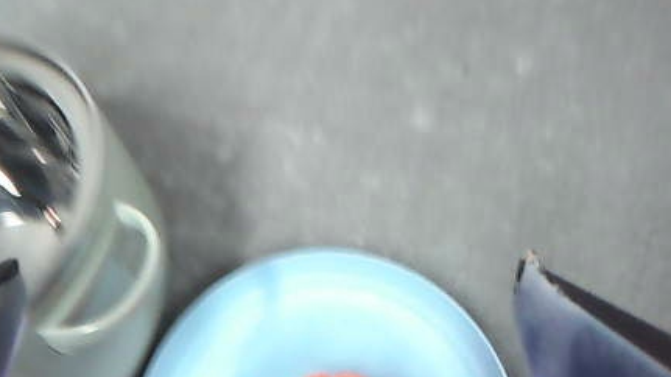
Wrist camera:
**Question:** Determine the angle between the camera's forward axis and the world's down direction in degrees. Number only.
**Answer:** 34

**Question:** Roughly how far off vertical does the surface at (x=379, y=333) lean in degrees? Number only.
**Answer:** 79

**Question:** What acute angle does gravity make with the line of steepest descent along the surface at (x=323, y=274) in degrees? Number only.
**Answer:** 44

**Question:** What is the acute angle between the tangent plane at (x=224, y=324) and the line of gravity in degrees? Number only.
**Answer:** 54

